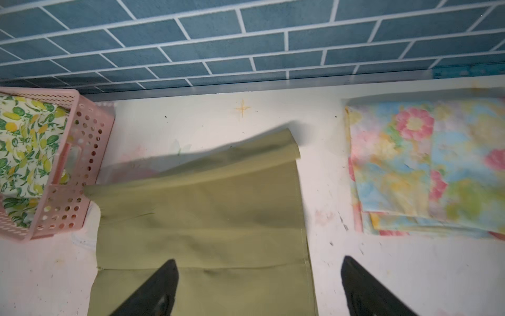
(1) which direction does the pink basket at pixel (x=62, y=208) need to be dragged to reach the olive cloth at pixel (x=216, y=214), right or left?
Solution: right
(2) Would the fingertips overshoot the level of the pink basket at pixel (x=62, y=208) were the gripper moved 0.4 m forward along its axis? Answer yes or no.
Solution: yes
